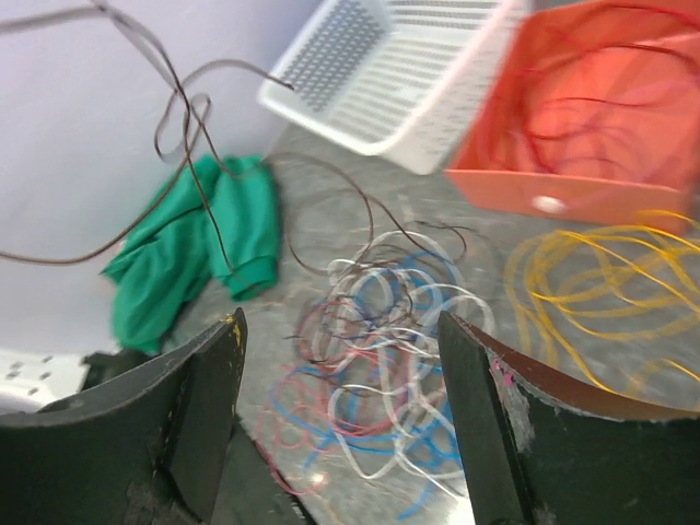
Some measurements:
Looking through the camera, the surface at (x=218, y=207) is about 66.2 cm away.
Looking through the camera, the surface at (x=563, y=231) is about 37.2 cm away.
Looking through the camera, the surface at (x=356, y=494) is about 38.5 cm away.
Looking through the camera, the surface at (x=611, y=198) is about 31.2 cm away.
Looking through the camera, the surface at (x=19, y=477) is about 5.0 cm away.
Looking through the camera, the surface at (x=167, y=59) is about 69.6 cm away.
